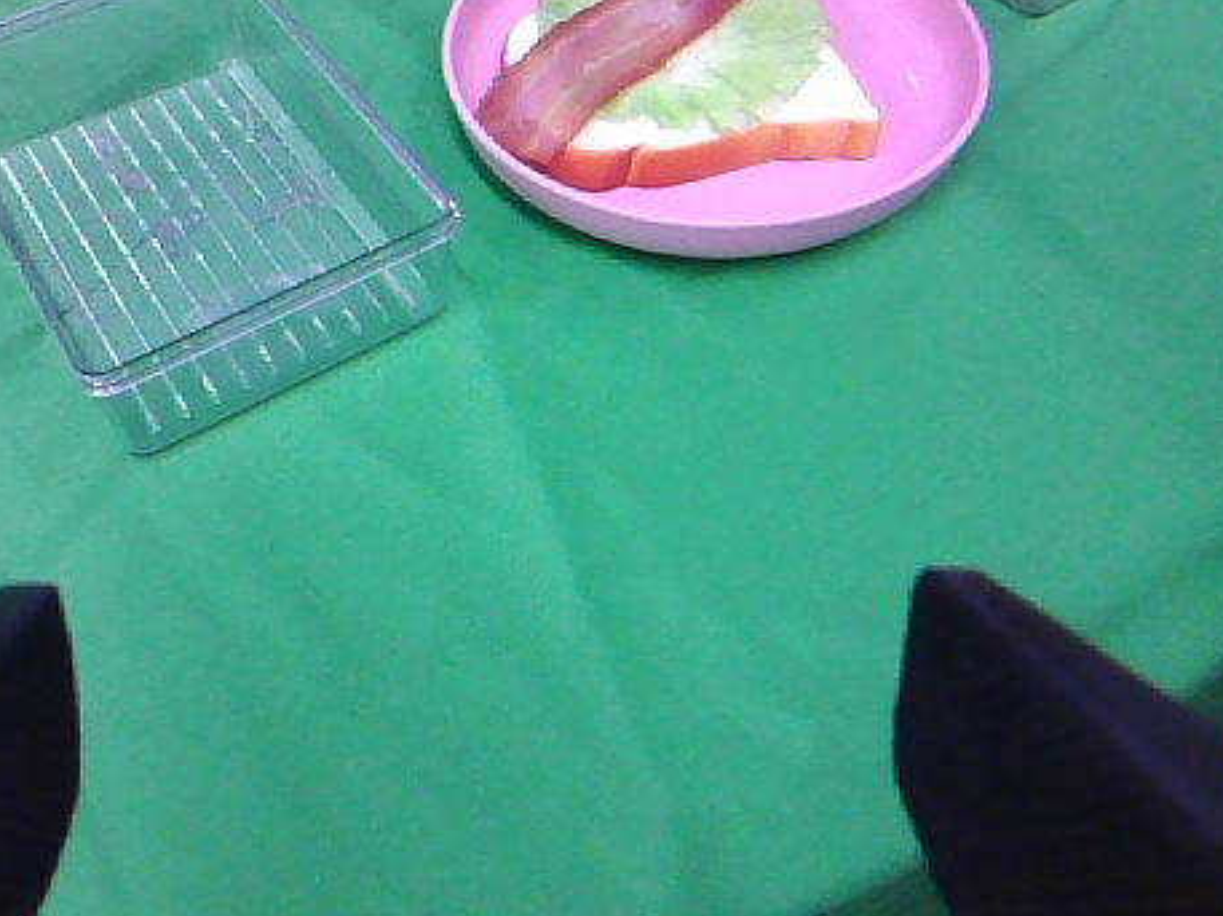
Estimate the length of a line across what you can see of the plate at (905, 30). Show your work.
Real size ~ 20.8 cm
Opposite edges: (445, 70), (988, 70)
Size in pixels = 988 - 445 = 543 px
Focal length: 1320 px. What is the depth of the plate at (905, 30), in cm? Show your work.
Distance = focal length * real size / size in pixels = 1320 * 20.8 / 543 = 50.6 cm
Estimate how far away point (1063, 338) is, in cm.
45.7
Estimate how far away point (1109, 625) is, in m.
0.39
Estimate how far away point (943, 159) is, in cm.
47.3
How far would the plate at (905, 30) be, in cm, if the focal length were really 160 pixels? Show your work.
Distance = focal length * real size / size in pixels = 160 * 20.8 / 543 = 6.1 cm
